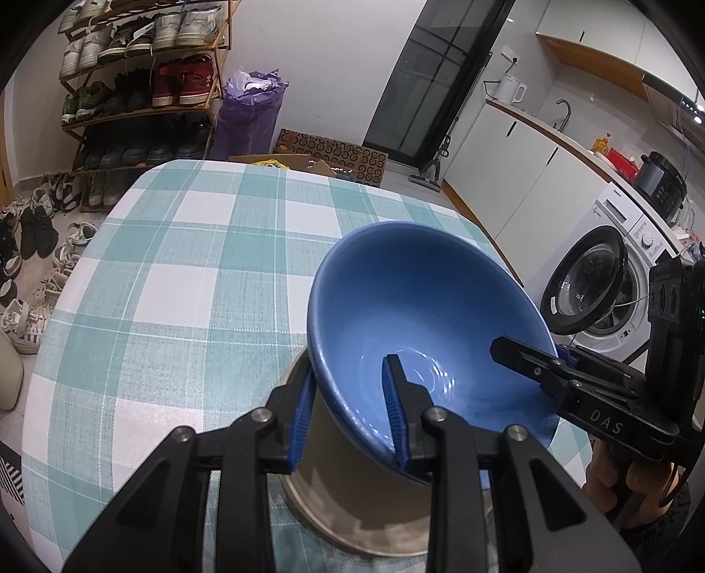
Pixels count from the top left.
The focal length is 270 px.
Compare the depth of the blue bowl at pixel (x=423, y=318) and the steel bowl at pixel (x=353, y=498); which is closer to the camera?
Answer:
steel bowl
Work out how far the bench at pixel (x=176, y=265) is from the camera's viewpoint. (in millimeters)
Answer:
239
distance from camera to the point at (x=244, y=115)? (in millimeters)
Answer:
622
